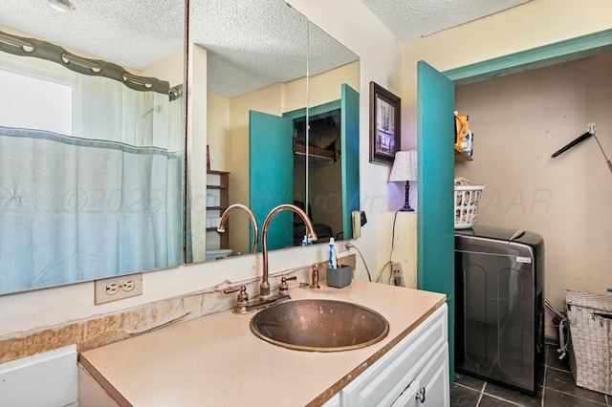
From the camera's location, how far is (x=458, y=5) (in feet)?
6.28

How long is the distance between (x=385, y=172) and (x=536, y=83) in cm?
179

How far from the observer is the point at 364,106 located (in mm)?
1904

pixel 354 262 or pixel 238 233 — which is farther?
pixel 354 262

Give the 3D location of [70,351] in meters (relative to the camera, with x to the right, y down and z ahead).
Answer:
(-0.57, 0.36, 0.76)

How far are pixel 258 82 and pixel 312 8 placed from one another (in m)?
0.56

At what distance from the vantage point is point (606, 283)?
246 centimetres

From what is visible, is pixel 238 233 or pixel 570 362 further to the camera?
pixel 570 362

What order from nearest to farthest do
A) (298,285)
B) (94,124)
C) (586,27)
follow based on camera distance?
(94,124) < (298,285) < (586,27)

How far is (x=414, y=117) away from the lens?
2.28 m

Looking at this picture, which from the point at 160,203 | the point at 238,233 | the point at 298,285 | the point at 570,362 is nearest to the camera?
the point at 160,203

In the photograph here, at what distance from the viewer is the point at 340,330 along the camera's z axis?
1.17 metres

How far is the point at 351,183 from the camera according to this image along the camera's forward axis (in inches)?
70.6

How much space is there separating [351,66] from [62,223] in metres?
1.59

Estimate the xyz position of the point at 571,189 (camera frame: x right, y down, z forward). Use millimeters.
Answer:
(2215, -116, 2602)

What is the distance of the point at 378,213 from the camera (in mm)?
2092

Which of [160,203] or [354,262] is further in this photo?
[354,262]

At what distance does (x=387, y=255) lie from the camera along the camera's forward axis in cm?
208

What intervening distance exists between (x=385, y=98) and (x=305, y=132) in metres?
0.83

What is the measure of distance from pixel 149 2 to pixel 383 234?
172 centimetres

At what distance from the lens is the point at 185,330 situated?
0.93 metres

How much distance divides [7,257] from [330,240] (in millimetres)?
1142

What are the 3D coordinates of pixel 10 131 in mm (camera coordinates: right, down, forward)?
(-653, -159, 688)
